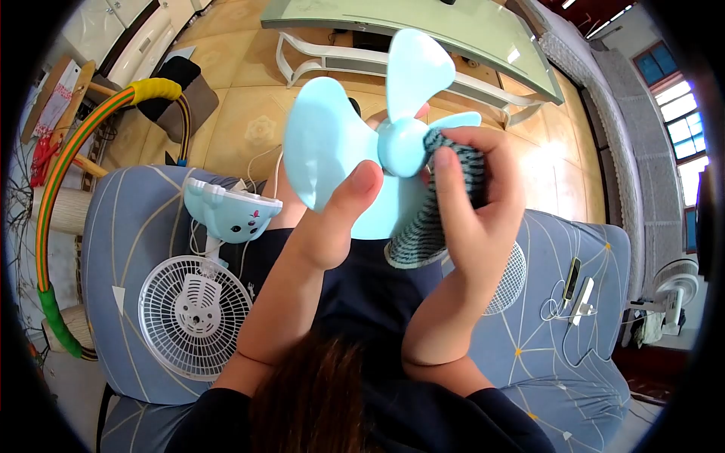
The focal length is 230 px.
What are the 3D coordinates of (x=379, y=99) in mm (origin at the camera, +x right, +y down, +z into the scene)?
(93, -564, 945)

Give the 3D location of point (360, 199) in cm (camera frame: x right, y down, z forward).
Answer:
(0.1, -1.2, 11.1)

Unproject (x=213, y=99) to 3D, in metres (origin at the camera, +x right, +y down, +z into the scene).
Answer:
(-0.632, -0.538, 0.754)

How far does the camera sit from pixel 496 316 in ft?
1.604

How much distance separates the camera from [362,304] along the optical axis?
36.9cm

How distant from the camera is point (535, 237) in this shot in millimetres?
511

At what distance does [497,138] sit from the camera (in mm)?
124

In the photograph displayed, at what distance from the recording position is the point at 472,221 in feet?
0.457

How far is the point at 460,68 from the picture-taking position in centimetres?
77.1

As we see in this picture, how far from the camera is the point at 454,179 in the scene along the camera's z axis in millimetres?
138

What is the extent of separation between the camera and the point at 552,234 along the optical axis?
524 mm

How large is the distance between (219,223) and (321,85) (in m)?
0.248

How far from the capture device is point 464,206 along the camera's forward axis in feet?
0.457
